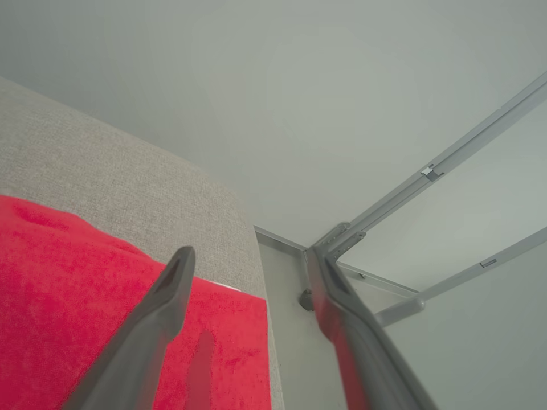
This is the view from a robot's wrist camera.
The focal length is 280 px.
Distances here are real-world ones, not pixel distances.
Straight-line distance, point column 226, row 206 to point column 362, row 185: 53.6 centimetres.
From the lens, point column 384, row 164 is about 74.6 centimetres away.
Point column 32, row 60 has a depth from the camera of 46.8 centimetres.
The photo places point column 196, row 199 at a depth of 31.0 centimetres.
